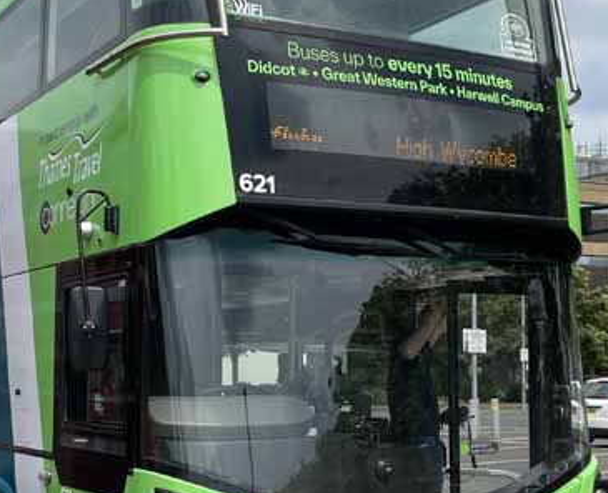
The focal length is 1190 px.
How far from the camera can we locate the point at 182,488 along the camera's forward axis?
5.04m

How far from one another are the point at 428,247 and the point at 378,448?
1.01m

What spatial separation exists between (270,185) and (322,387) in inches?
37.7

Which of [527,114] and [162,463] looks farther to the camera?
[527,114]

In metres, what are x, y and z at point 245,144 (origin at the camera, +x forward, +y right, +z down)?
(5.32, -0.26, -0.46)

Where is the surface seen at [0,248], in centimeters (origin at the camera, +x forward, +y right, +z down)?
(730, -189, 1)

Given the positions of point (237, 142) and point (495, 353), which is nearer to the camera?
point (237, 142)

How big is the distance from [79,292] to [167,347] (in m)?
0.57

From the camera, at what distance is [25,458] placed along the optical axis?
6.73 meters

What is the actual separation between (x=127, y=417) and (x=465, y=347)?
71.0 inches

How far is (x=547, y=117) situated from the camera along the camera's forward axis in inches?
249

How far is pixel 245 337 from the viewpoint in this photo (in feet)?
17.4

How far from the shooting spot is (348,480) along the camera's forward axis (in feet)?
17.8

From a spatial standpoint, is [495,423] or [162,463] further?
[495,423]

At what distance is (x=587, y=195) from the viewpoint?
68157 millimetres

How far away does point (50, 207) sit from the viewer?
648 centimetres

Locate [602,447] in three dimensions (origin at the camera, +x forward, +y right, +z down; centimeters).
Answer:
(2705, 668, 452)

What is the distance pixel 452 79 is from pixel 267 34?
104 cm

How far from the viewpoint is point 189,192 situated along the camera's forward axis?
523 centimetres

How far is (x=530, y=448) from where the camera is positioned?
6168 millimetres

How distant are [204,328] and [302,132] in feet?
3.33
